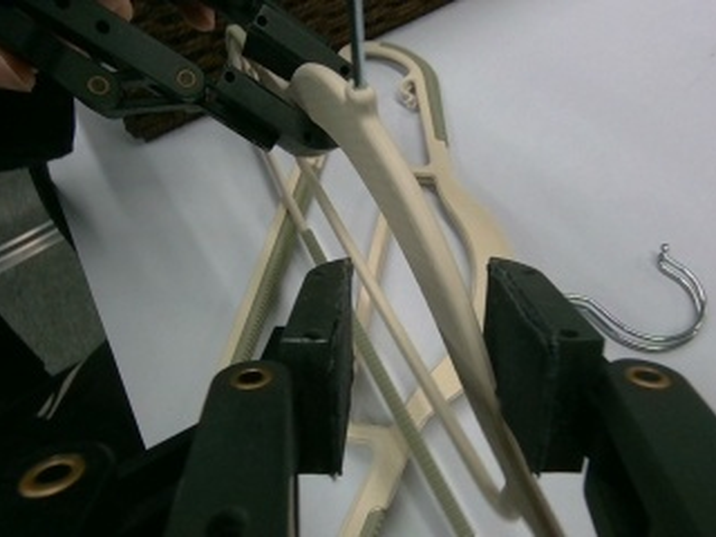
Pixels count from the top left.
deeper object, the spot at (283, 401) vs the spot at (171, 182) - the spot at (171, 182)
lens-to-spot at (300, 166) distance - 29.0 cm
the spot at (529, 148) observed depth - 28.2 cm
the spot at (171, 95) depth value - 14.1 cm
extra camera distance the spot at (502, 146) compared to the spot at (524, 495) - 19.5 cm
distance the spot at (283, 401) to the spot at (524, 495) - 5.5 cm
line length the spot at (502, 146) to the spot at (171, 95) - 20.3 cm
